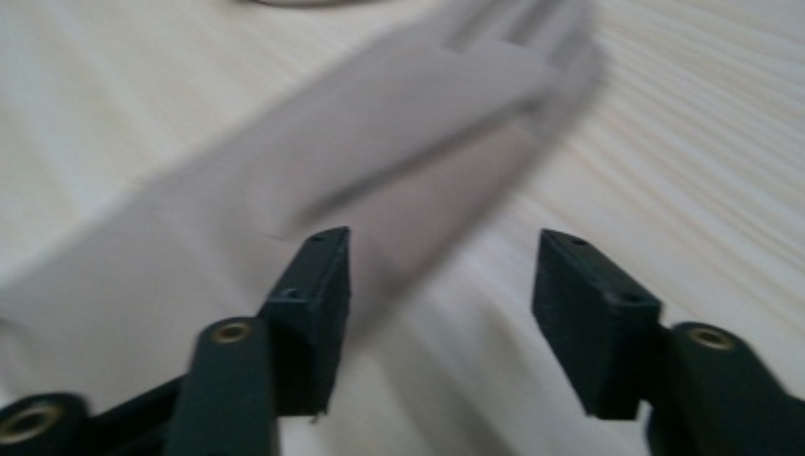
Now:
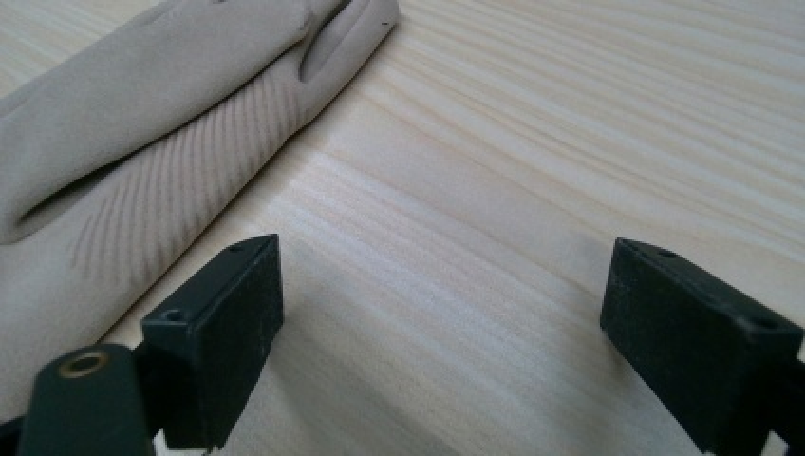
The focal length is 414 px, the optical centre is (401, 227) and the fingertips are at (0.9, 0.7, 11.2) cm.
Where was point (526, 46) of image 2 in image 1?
[725, 120]
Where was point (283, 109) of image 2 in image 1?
[511, 156]
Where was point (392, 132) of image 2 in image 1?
[593, 187]
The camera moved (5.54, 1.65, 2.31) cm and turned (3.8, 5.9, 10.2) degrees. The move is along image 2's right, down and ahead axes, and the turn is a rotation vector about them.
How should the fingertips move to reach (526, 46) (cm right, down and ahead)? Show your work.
In image 1: (725, 120)
Lens distortion: small
Without the rotation = (725, 120) rotated by (-3.8, -5.9, -10.2) degrees = (637, 108)
Disparity in x = 637 − 526 = 111 px
Pixels from centre = 637 − 401 = 236 px
Depth = (focal length × move right − pixels from centre × move ahead) / disparity = (414 × 5.54 − 236 × 2.31) / 111 = (2293.56 − 545.16) / 111 = 1748.4 / 111 = 15.8 cm
Right of the camera = (x − centre x) × depth / focal length = (526 − 401) × 15.8 / 414 = 4.8 cm
Down from the camera = (y − centre y) × depth / focal length = (46 − 227) × 15.8 / 414 = -6.9 cm
From the fingertips = (right, down, depth) − fingertips = (4.8, -6.9, 15.8) − (0.9, 0.7, 11.2) = (3.9, -7.6, 4.6) cm
Between the fingers? no
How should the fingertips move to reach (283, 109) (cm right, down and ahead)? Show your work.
In image 1: (511, 156)
Lens distortion: small
Without the rotation = (511, 156) rotated by (-3.8, -5.9, -10.2) degrees = (454, 171)
Disparity in x = 454 − 283 = 171 px
Pixels from centre = 454 − 401 = 53 px
Depth = (focal length × move right − pixels from centre × move ahead) / disparity = (414 × 5.54 − 53 × 2.31) / 171 = (2293.56 − 122.43) / 171 = 2171.13 / 171 = 12.7 cm
Right of the camera = (x − centre x) × depth / focal length = (283 − 401) × 12.7 / 414 = -3.6 cm
Down from the camera = (y − centre y) × depth / focal length = (109 − 227) × 12.7 / 414 = -3.6 cm
From the fingertips = (right, down, depth) − fingertips = (-3.6, -3.6, 12.7) − (0.9, 0.7, 11.2) = (-4.5, -4.3, 1.5) cm
Between the fingers? no
